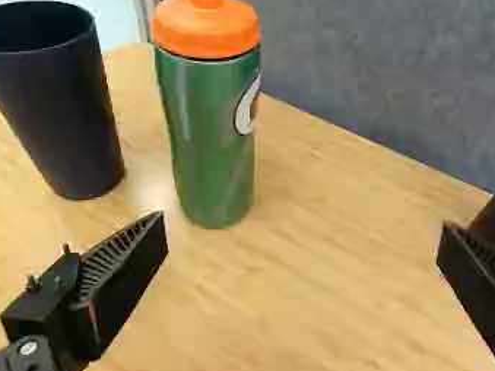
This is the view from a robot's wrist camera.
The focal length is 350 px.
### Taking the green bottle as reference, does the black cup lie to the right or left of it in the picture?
Left.

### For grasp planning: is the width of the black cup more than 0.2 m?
No.

